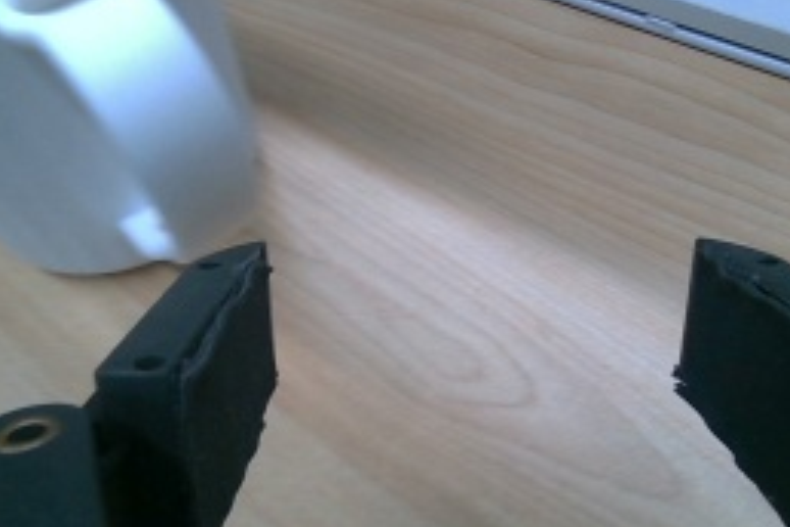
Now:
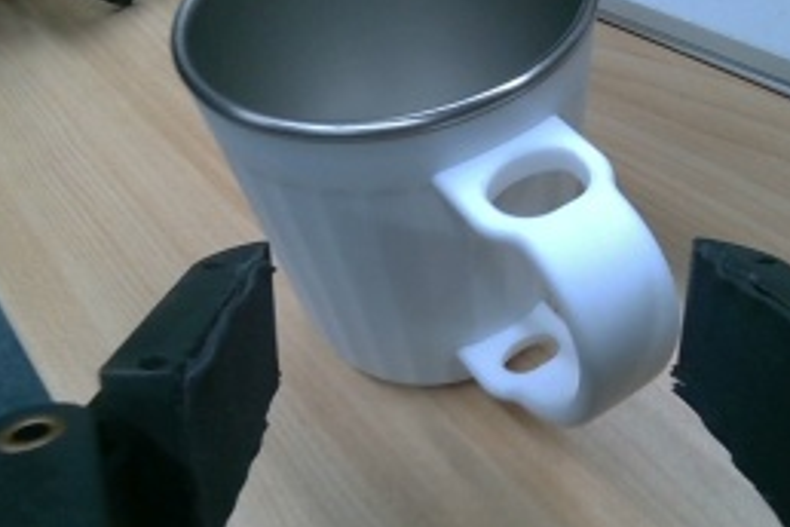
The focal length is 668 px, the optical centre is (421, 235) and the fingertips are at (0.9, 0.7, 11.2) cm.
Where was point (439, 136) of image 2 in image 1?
out of view
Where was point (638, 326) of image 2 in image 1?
[193, 145]
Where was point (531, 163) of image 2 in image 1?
out of view
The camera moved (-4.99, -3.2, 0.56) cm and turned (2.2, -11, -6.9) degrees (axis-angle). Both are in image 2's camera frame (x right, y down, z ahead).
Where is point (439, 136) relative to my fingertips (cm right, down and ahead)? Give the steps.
Same point in image 1: out of view, so can't triangulate
Depth ≈ 11.5 cm
Right of the camera = (x − centre x) × depth ÷ focal length = (439 − 421) × 11.5 ÷ 668 = 0.3 cm
Down from the camera = (y − centre y) × depth ÷ focal length = (136 − 235) × 11.5 ÷ 668 = -1.7 cm
Offset = (right, down, depth) − fingertips = (0.3, -1.7, 11.5) − (0.9, 0.7, 11.2) = (-0.6, -2.4, 0.3) cm
Between the fingers? no
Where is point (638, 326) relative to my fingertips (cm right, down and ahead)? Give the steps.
Same point in image 1: (193, 145)
Lens distortion: small
Corrected for the turn = (193, 145) rotated by (-2.2, 11, 6.9) degrees = (340, 156)
Disparity in x = 340 − 638 = -298 px
Pixels from centre = 340 − 421 = -81 px
Depth = (focal length × move right − pixels from centre × move ahead) ÷ disparity = (668 × (-4.99) − (-81) × 0.56) ÷ (-298) = (-3333.32 − (-45.36)) ÷ (-298) = -3287.96 ÷ (-298) = 11.0 cm
Right of the camera = (x − centre x) × depth ÷ focal length = (638 − 421) × 11.0 ÷ 668 = 3.6 cm
Down from the camera = (y − centre y) × depth ÷ focal length = (326 − 235) × 11.0 ÷ 668 = 1.5 cm
Offset = (right, down, depth) − fingertips = (3.6, 1.5, 11.0) − (0.9, 0.7, 11.2) = (2.7, 0.8, -0.2) cm
Between the fingers? maybe
